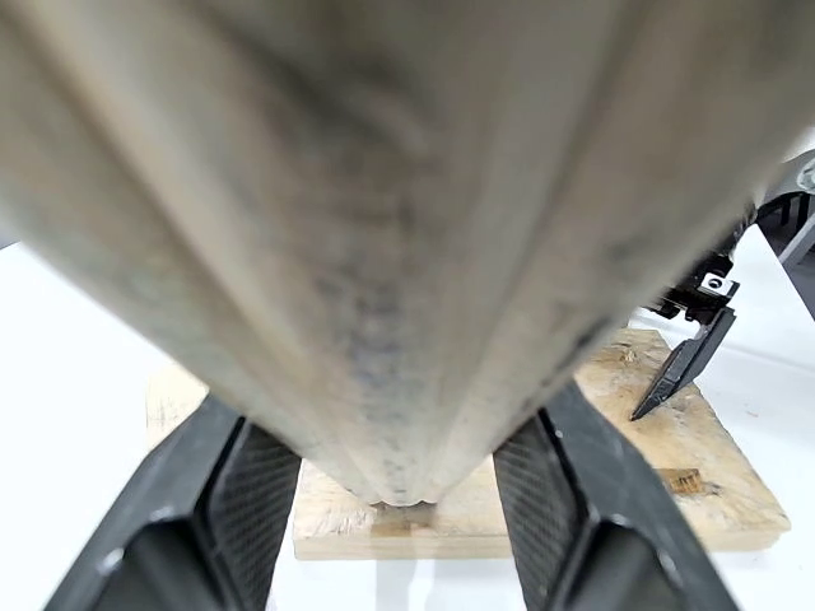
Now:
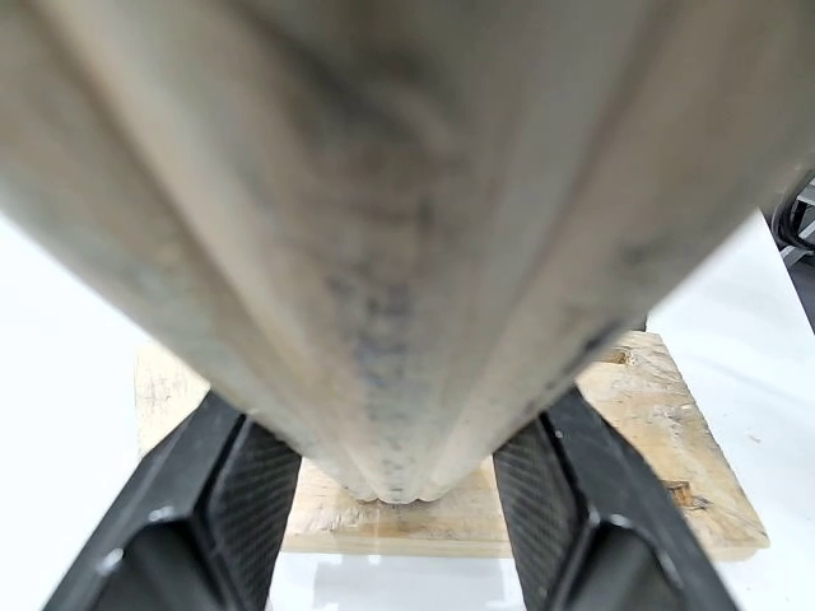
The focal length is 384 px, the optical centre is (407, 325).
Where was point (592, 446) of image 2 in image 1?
on the gripper
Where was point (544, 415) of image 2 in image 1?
on the gripper
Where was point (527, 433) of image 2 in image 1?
on the gripper
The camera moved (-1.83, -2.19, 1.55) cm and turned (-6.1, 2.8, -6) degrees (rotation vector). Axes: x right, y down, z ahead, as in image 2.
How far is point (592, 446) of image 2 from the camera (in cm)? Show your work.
In image 1: it moves with the camera, so can't triangulate
Depth ~ 5.9 cm
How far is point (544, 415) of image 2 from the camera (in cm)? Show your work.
In image 1: it moves with the camera, so can't triangulate
Depth ~ 6.4 cm
